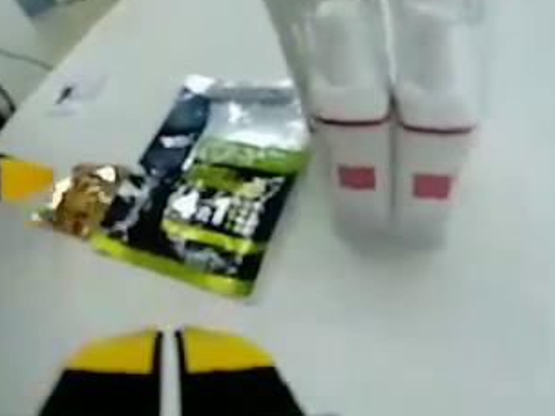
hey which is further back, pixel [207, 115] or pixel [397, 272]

pixel [207, 115]

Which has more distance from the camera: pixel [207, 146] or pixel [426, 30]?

pixel [207, 146]

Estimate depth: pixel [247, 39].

around 0.317 m

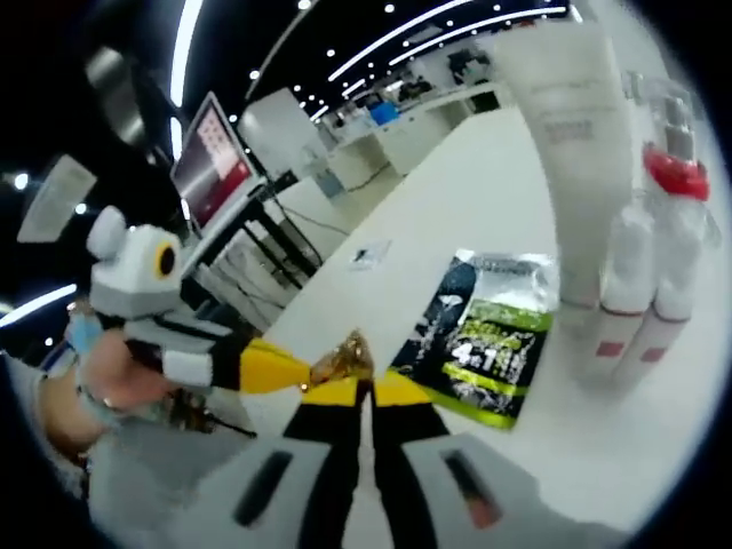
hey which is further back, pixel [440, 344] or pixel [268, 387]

pixel [440, 344]

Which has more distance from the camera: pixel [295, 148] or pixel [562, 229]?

pixel [295, 148]

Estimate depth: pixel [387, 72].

around 3.717 m

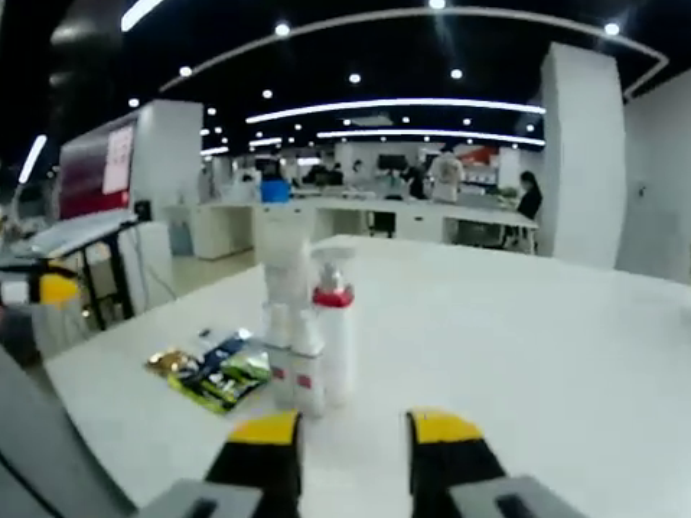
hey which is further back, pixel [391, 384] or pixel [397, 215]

pixel [397, 215]

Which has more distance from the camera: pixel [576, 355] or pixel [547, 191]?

pixel [547, 191]

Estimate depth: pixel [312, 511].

around 0.169 m

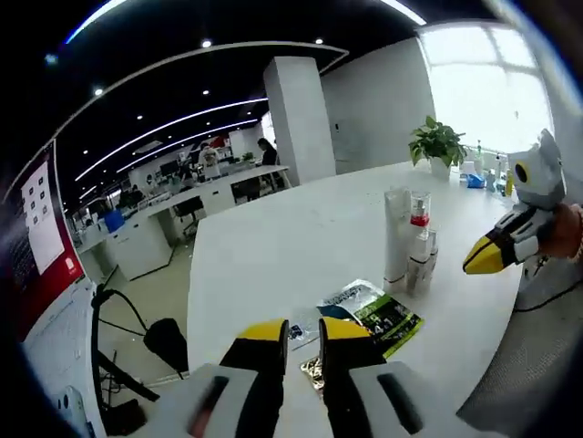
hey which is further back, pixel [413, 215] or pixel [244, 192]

pixel [244, 192]

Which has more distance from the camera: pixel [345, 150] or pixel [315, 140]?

pixel [345, 150]

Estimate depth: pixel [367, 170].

around 1.272 m

